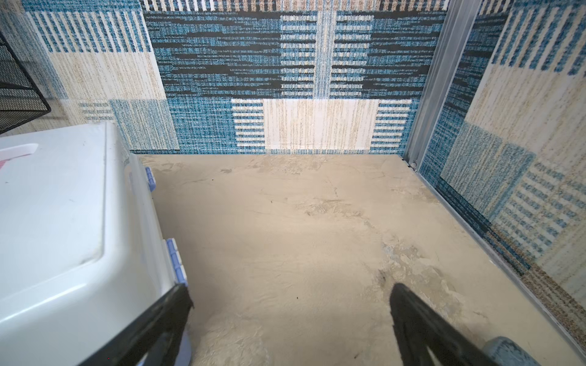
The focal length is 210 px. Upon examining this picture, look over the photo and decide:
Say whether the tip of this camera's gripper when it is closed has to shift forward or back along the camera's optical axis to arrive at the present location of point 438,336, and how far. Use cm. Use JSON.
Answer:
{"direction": "back", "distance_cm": 2.8}

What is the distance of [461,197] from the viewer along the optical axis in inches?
14.79

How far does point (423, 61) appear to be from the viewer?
411mm

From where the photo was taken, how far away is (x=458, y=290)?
0.720 ft

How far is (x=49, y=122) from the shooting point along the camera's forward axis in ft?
1.556

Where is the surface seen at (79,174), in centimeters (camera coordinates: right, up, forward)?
(-16.1, 0.4, 15.8)

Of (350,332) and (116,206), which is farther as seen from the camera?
(350,332)

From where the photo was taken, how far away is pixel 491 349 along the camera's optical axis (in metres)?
0.152

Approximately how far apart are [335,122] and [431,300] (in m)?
0.359

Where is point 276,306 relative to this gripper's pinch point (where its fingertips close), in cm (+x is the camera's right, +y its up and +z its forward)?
(-1.2, -6.7, 11.1)

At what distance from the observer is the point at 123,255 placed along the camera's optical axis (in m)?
0.108

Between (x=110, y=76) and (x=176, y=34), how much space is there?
17.3 centimetres

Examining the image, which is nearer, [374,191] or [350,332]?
[350,332]

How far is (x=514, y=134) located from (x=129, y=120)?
71.0 centimetres

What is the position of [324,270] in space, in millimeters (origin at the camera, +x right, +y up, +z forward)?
(40, -97, 236)

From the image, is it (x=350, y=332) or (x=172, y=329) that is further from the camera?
(x=350, y=332)

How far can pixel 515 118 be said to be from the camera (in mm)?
284

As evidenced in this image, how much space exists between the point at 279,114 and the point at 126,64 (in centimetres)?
32.4

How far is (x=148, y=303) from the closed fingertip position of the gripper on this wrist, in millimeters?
86

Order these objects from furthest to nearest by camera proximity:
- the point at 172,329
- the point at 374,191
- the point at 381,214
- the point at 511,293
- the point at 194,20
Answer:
the point at 194,20 → the point at 374,191 → the point at 381,214 → the point at 511,293 → the point at 172,329

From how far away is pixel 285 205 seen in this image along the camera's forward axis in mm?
327

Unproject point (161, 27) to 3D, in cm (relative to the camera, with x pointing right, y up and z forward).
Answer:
(-24.2, 27.2, 39.0)

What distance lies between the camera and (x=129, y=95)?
17.69 inches

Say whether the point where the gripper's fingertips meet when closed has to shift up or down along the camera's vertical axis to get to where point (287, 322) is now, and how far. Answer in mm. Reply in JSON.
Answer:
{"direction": "down", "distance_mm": 75}

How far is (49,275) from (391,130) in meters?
0.542

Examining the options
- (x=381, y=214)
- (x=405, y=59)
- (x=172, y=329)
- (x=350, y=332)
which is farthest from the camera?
(x=405, y=59)

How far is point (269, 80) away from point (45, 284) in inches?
16.72
